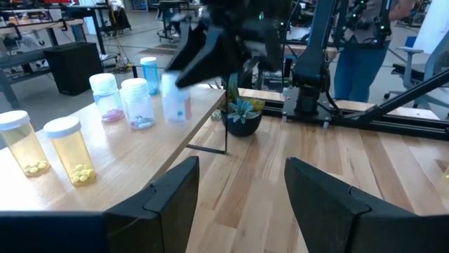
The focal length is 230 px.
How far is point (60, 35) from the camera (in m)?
3.467
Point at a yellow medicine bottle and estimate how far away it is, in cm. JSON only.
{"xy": [63, 128], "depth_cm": 18.9}
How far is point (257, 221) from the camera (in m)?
0.354
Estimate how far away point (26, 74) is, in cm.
297.2
